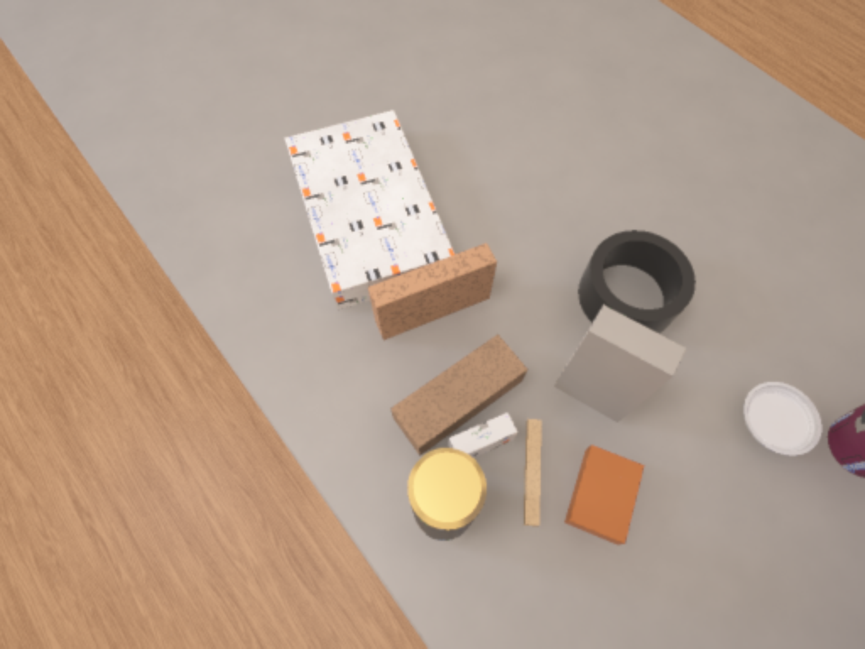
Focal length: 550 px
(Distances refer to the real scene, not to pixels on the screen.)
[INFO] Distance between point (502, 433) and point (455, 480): 12.3 cm
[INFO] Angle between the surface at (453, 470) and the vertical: 90°
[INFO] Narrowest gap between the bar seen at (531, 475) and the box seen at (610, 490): 2.3 cm
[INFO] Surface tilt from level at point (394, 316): 90°
